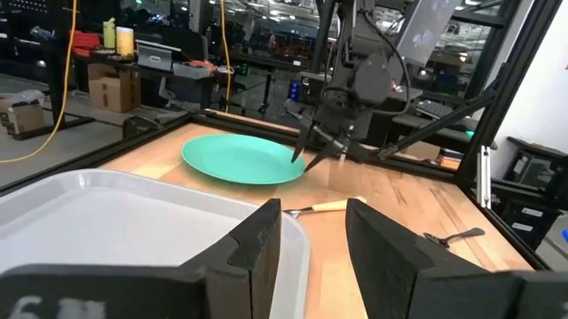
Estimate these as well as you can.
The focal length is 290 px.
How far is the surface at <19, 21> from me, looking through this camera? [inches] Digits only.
79.0

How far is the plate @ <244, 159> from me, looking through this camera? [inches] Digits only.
25.5

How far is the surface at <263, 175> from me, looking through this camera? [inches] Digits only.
23.0

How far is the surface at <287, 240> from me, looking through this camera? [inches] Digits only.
15.4

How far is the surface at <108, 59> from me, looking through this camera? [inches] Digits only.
76.8

